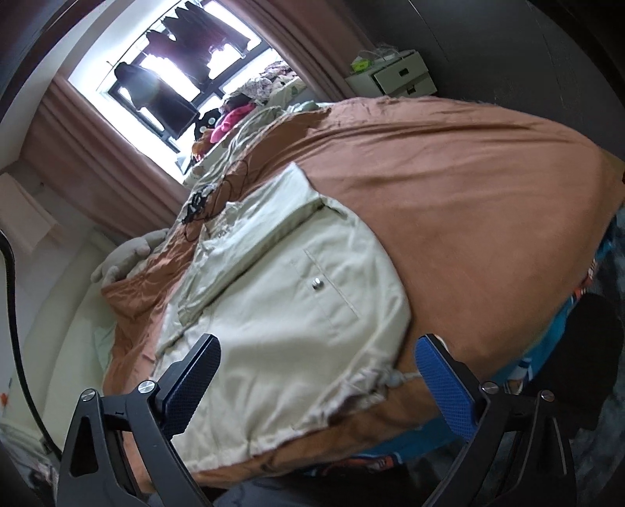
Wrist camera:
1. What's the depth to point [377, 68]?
1013 mm
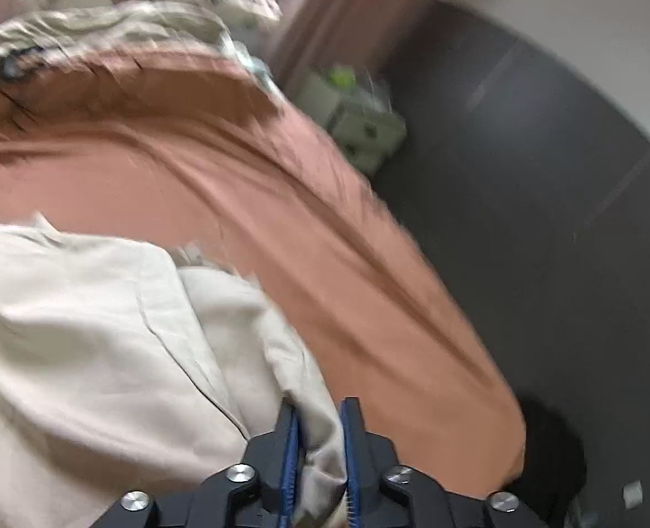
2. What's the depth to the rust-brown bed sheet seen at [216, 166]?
566 mm
